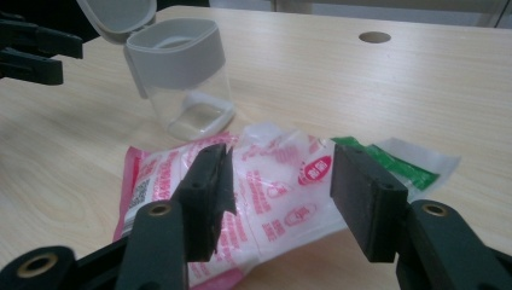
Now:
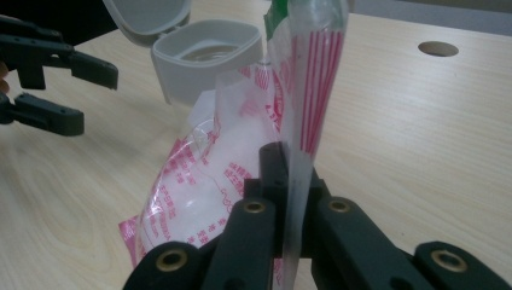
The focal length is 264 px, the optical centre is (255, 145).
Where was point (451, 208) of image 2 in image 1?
hidden
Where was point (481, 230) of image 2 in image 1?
hidden
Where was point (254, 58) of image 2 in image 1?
[213, 44]
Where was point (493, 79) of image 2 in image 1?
[416, 57]
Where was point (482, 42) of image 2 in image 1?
[408, 30]
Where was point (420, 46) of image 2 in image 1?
[360, 36]
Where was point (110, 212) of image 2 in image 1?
[98, 191]
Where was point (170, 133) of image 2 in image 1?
[147, 124]
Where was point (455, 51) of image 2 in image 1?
[388, 38]
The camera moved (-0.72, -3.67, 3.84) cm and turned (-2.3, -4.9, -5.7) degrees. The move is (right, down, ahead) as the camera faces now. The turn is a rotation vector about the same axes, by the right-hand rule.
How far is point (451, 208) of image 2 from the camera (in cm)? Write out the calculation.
In image 1: hidden, so can't triangulate
Estimated depth ≈ 19.5 cm
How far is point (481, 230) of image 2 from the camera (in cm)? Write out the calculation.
In image 1: hidden, so can't triangulate
Estimated depth ≈ 18.2 cm
